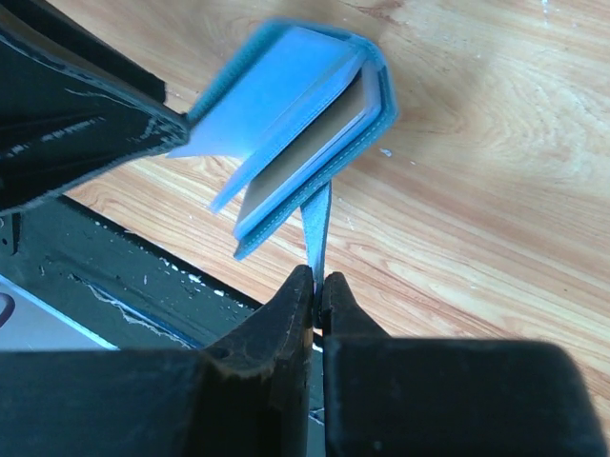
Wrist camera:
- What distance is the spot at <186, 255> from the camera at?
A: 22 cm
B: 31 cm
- B
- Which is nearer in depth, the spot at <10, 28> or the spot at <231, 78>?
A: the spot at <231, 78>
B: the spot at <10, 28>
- B
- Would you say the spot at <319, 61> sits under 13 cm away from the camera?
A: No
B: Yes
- A
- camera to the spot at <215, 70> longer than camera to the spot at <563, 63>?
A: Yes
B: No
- A
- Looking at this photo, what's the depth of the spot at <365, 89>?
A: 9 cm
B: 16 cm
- B
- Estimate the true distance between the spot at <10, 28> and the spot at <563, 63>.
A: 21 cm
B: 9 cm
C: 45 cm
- A
